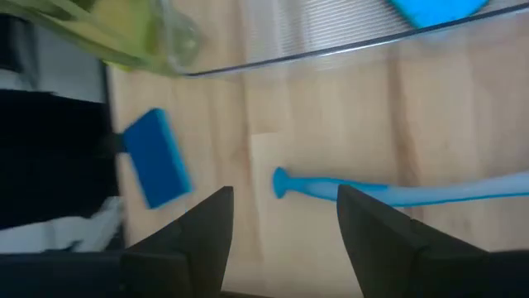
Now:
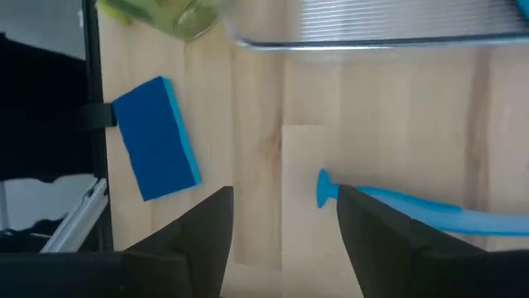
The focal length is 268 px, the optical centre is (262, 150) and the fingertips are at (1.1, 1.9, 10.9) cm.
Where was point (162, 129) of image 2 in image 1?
[159, 149]
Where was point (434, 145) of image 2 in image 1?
[366, 135]
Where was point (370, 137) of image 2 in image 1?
[316, 136]
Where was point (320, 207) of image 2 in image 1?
[281, 198]
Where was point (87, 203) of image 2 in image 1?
[106, 217]
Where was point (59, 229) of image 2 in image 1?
[84, 241]
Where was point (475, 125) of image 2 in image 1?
[396, 115]
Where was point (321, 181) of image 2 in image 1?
[279, 176]
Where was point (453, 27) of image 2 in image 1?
[360, 34]
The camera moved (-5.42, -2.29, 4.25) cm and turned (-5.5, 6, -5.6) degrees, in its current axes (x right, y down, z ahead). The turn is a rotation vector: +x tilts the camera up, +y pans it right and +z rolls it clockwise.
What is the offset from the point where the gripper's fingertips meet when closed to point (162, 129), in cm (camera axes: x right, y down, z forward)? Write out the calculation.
In image 1: (159, 149)
Lens distortion: small
Without the rotation = (159, 149) rotated by (5.5, -6, 5.6) degrees = (126, 110)
Parallax in x = 126 - 162 = -36 px
Pixels from centre = 126 - 262 = -136 px
Depth = (focal length * move right - pixels from centre * move ahead) / parallax = (268 * (-5.42) - (-136) * 4.25) / (-36) = (-1452.56 - (-578)) / (-36) = -874.56 / (-36) = 24.3 cm
Right of the camera = (x - centre x) * depth / focal length = (162 - 262) * 24.3 / 268 = -9.1 cm
Down from the camera = (y - centre y) * depth / focal length = (129 - 150) * 24.3 / 268 = -1.9 cm
From the fingertips = (right, down, depth) - fingertips = (-9.1, -1.9, 24.3) - (1.1, 1.9, 10.9) = (-10.2, -3.8, 13.4) cm
Between the fingers? no
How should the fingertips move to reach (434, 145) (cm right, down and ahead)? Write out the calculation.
In image 1: (366, 135)
Lens distortion: small
Without the rotation = (366, 135) rotated by (5.5, -6, 5.6) degrees = (338, 119)
Parallax in x = 338 - 434 = -96 px
Pixels from centre = 338 - 262 = 76 px
Depth = (focal length * move right - pixels from centre * move ahead) / parallax = (268 * (-5.42) - 76 * 4.25) / (-96) = (-1452.56 - 323) / (-96) = -1775.56 / (-96) = 18.5 cm
Right of the camera = (x - centre x) * depth / focal length = (434 - 262) * 18.5 / 268 = 11.9 cm
Down from the camera = (y - centre y) * depth / focal length = (145 - 150) * 18.5 / 268 = -0.3 cm
From the fingertips = (right, down, depth) - fingertips = (11.9, -0.3, 18.5) - (1.1, 1.9, 10.9) = (10.8, -2.2, 7.6) cm
Between the fingers? no
